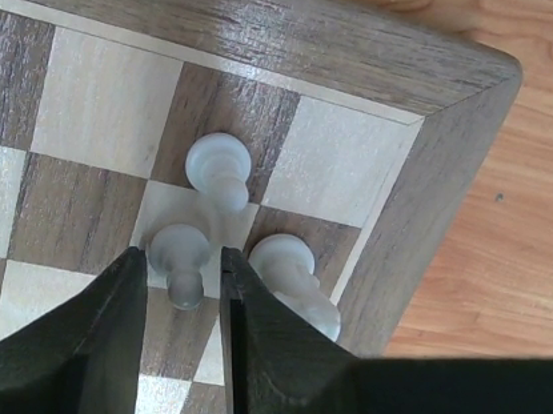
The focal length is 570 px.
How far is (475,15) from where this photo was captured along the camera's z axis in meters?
0.167

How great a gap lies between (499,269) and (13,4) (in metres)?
0.176

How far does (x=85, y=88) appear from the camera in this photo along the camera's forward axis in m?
0.126

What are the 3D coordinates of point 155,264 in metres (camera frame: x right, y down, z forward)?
(-0.032, 0.015, 0.148)

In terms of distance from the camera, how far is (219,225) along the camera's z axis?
0.492 feet

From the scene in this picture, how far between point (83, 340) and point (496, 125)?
0.390ft

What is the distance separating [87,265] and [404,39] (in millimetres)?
97

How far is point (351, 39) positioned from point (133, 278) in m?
0.074

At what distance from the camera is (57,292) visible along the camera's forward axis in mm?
148

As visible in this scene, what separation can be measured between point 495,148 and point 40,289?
143 mm

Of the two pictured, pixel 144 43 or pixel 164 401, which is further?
pixel 164 401

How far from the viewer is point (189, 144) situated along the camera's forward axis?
0.138 meters

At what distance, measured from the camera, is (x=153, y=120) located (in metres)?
0.133

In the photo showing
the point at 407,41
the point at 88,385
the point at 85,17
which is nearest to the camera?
the point at 88,385

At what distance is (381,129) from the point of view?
14.9cm

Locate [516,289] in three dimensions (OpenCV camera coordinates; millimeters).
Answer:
(84, 29, 217)

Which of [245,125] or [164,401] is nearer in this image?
[245,125]

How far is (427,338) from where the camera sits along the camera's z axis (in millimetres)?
219

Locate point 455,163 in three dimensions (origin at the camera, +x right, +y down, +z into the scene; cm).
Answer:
(4.6, -1.2, 15.8)

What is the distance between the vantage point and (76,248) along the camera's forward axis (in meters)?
0.144

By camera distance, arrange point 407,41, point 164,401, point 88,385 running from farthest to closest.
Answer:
point 164,401
point 407,41
point 88,385

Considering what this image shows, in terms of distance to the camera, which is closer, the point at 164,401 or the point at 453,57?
the point at 453,57

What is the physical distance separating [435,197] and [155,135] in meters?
0.078
